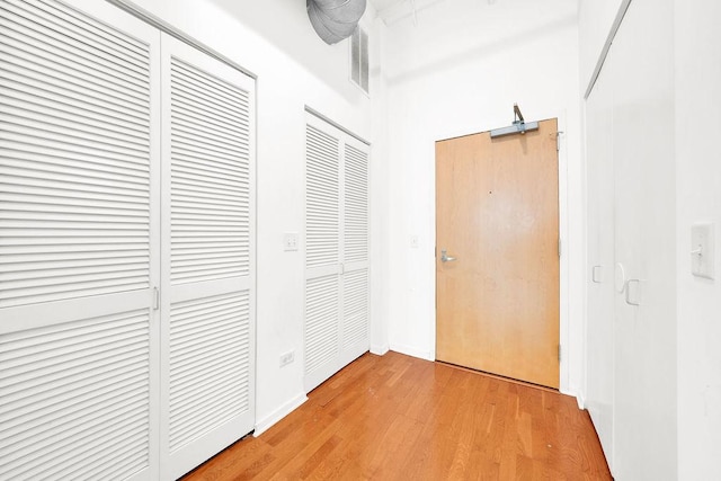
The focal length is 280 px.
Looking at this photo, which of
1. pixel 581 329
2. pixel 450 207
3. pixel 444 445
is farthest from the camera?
pixel 450 207

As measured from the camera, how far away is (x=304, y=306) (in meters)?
2.04

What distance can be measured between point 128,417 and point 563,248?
278 centimetres

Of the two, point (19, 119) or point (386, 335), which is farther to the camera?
point (386, 335)

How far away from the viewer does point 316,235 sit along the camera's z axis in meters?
2.15

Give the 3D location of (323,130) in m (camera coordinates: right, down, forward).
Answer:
(-0.29, -0.88, 2.21)

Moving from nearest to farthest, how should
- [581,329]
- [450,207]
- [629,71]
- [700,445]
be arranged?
[700,445] → [629,71] → [581,329] → [450,207]

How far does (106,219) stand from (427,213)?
91.2 inches

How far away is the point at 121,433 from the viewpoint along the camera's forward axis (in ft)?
3.73

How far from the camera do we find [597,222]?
1604 millimetres

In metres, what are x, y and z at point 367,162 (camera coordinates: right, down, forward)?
(0.07, -0.79, 2.79)

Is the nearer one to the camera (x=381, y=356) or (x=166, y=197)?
(x=166, y=197)

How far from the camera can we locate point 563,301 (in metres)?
2.10

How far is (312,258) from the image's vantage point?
83.7 inches

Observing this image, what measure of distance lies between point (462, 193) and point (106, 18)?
2.44m

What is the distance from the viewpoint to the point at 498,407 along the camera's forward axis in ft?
6.36

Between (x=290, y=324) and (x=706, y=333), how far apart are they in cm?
184

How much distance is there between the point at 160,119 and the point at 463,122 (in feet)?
7.54

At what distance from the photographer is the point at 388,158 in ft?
9.62

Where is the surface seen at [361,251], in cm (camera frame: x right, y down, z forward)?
(1, 11, 270)

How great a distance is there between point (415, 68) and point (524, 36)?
37.3 inches

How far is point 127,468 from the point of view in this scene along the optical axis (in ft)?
3.78

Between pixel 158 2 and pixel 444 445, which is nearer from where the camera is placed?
pixel 158 2
